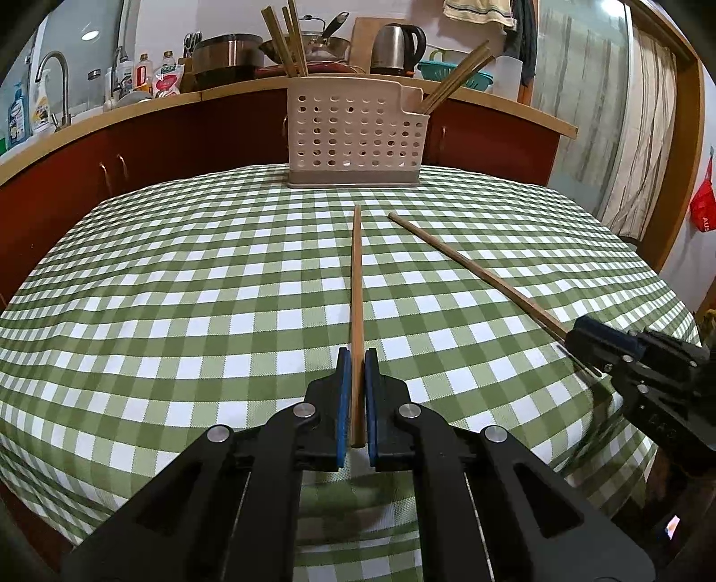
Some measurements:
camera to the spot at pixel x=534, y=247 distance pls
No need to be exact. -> 26 cm
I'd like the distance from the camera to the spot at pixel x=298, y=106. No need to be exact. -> 27 cm
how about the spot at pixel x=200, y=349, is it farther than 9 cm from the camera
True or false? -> True
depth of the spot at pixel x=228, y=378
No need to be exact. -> 12 cm
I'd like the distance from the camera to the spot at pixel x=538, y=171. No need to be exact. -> 60 cm
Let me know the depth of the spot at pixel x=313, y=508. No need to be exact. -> 8 cm
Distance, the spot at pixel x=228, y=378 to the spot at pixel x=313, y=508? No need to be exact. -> 8 cm
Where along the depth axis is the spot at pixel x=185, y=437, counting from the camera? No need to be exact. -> 9 cm
